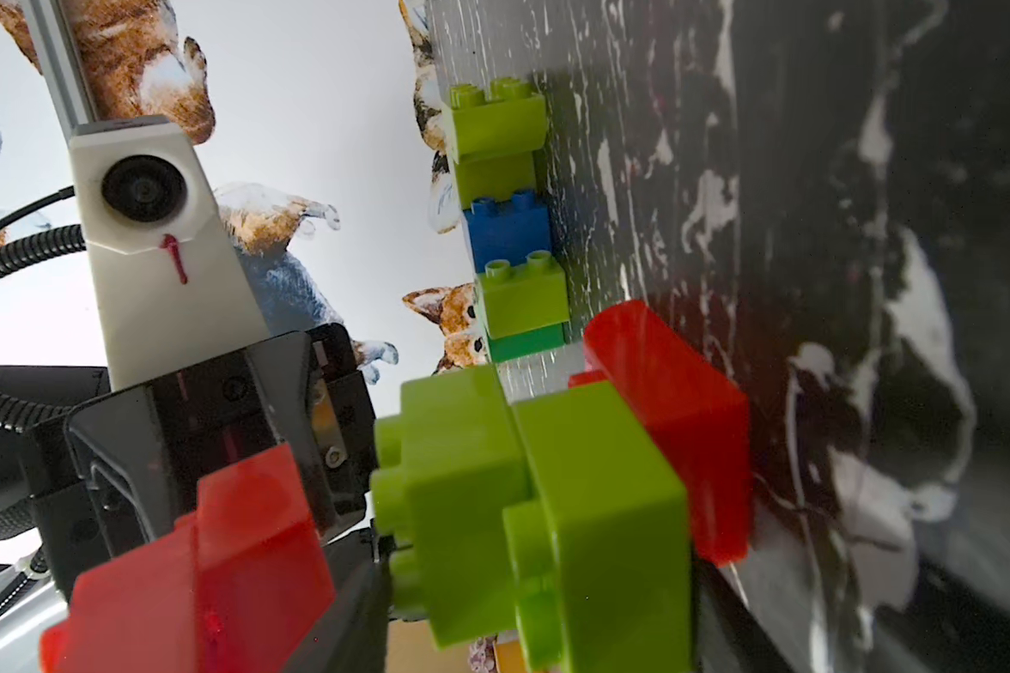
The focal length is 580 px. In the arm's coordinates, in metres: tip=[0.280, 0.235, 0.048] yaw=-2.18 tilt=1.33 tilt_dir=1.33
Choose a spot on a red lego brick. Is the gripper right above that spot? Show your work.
Red lego brick: at (690, 408)
Going straight down, the gripper lands at: (540, 590)
Error right in the picture ≈ -0.015 m, ignoring height (the point only appears right of the landing spot because of the viewpoint)
Error up in the picture ≈ 0.019 m
Picture right, in the arm's axes = (cos(yaw), sin(yaw)) = (cos(-2.18), sin(-2.18)) = (-0.572, -0.820)
Picture up, in the arm's axes = (-sin(yaw), cos(yaw)) = (0.820, -0.572)
Move = error right × picture right + error up × picture up = -0.015 × (-0.572, -0.820) + 0.019 × (0.820, -0.572) = (0.024, 0.001) m
Target = tip + move = (0.280, 0.235) + (0.024, 0.001) = (0.304, 0.236) m
Length of the move = √(0.024² + 0.001²) = 0.024 m
Lined up (within 0.02 m)? 0.024 ≥ 0.02, so no
